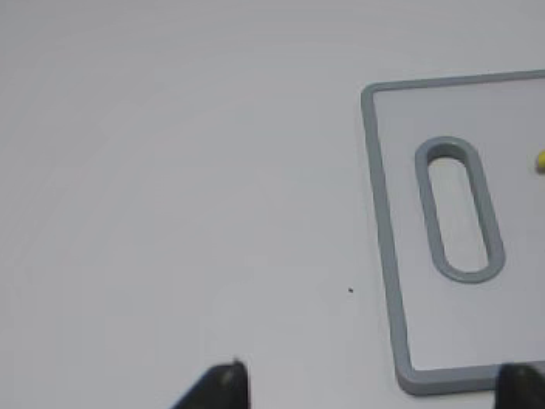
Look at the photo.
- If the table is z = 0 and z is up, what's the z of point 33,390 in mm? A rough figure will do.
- Its height is 0 mm.
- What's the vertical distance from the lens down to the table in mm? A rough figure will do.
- The camera is at 343 mm.
